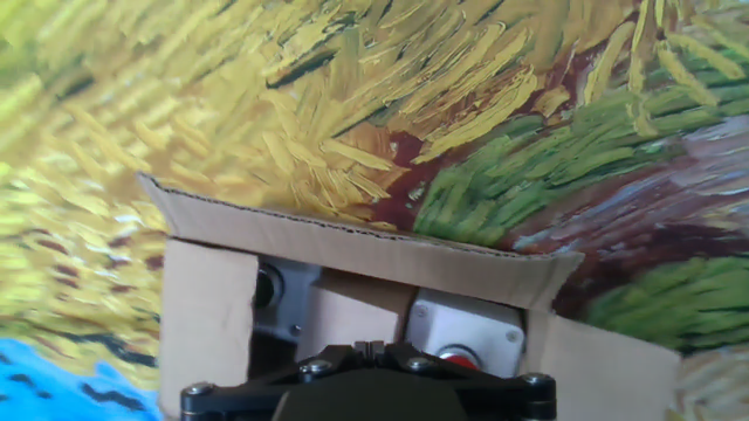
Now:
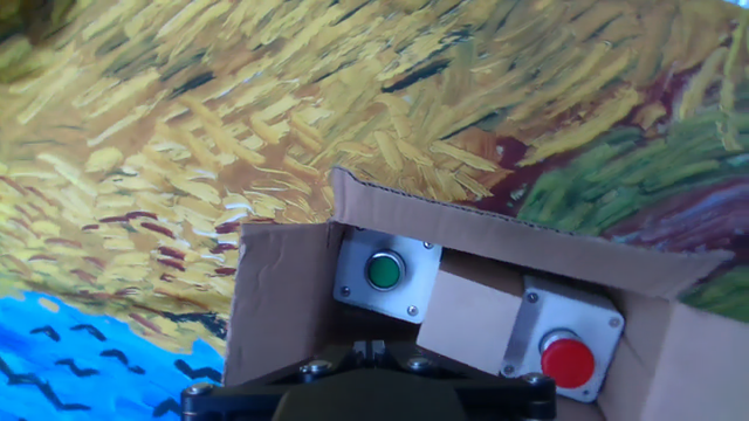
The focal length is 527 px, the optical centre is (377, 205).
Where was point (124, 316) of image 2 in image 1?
[26, 338]
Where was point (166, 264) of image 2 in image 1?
[62, 283]
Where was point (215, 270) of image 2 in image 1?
[109, 288]
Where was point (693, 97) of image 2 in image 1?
[599, 79]
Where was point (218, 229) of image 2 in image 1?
[110, 244]
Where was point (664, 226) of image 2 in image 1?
[575, 223]
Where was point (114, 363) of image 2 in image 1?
[22, 388]
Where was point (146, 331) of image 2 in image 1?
[50, 353]
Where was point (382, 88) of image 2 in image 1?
[266, 84]
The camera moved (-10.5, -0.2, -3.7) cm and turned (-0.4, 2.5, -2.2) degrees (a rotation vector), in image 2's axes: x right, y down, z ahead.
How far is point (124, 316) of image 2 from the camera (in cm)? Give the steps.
Match in image 1: (26, 338)
Lens distortion: small
With the camera's turn undone = (26, 338) rotated by (0.4, -2.5, 2.2) degrees = (-13, 324)
Parallax in x = -13 - 124 = -137 px
Pixels from centre = -13 - 377 = -390 px
Depth = (focal length × move right - pixels from centre × move ahead) / parallax = (527 × (-10.5) - (-390) × (-3.7)) / (-137) = (-5533.5 - 1443) / (-137) = -6976.5 / (-137) = 50.9 cm
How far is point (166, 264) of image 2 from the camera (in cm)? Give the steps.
Match in image 1: (62, 283)
Lens distortion: small
With the camera's turn undone = (62, 283) rotated by (0.4, -2.5, 2.2) degrees = (27, 268)
Parallax in x = 27 - 166 = -139 px
Pixels from centre = 27 - 377 = -350 px
Depth = (focal length × move right - pixels from centre × move ahead) / parallax = (527 × (-10.5) - (-350) × (-3.7)) / (-139) = (-5533.5 - 1295) / (-139) = -6828.5 / (-139) = 49.1 cm
